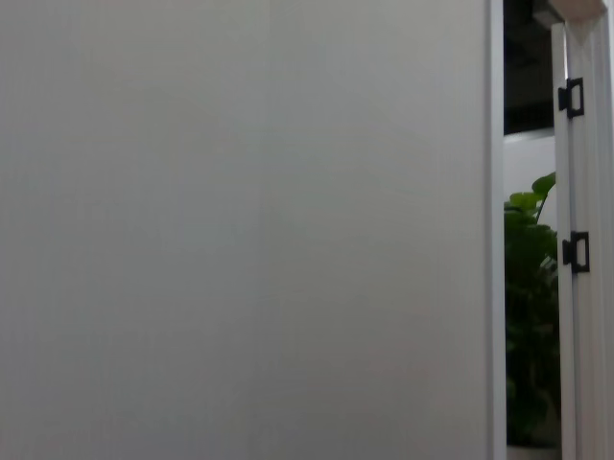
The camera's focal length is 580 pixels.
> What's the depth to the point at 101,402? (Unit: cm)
About 45.3 cm
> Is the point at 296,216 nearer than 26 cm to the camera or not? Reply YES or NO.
NO
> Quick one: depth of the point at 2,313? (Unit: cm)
About 41.0 cm
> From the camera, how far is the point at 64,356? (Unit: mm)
About 435 mm
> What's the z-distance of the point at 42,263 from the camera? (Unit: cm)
About 42.8 cm
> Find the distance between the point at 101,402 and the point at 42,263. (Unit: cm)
About 11.7 cm
